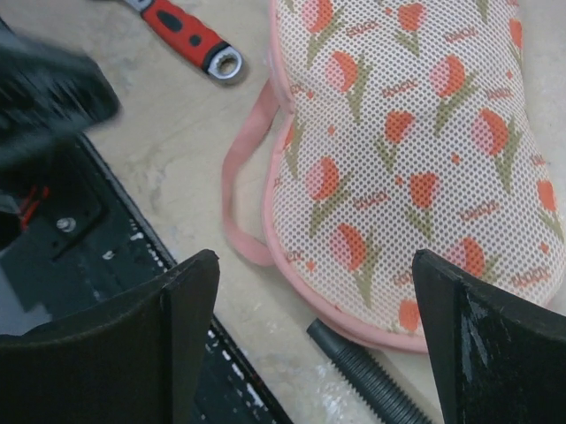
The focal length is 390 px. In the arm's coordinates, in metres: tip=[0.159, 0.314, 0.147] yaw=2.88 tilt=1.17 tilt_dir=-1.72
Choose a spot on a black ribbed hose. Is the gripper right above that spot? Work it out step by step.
Black ribbed hose: at (393, 406)
Where the gripper would land: (352, 278)
Gap right in the image ≈ 0.018 m
Gap up in the image ≈ -0.077 m
Image right, in the arm's axes = (cos(yaw), sin(yaw)) = (cos(2.88), sin(2.88)) = (-0.966, 0.259)
Image up, in the arm's axes = (-sin(yaw), cos(yaw)) = (-0.259, -0.966)
Move = gap right × image right + gap up × image up = 0.018 × (-0.966, 0.259) + (-0.077) × (-0.259, -0.966) = (0.003, 0.079) m
New position = tip + move = (0.159, 0.314) + (0.003, 0.079) = (0.162, 0.393) m
Distance to move = √(0.003² + 0.079²) = 0.079 m
Lined up (within 0.02 m)? 0.079 ≥ 0.02, so no
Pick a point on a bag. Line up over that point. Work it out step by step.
Bag: at (407, 172)
Where the gripper would land: (352, 278)
Gap right in the image ≈ 0.035 m
Gap up in the image ≈ 0.065 m
Image right, in the arm's axes = (cos(yaw), sin(yaw)) = (cos(2.88), sin(2.88)) = (-0.966, 0.259)
Image up, in the arm's axes = (-sin(yaw), cos(yaw)) = (-0.259, -0.966)
Move = gap right × image right + gap up × image up = 0.035 × (-0.966, 0.259) + 0.065 × (-0.259, -0.966) = (-0.051, -0.054) m
New position = tip + move = (0.159, 0.314) + (-0.051, -0.054) = (0.108, 0.260) m
Distance to move = √((-0.051)² + (-0.054)²) = 0.074 m
Lined up to begin with (within 0.02 m)? 0.074 ≥ 0.02, so no
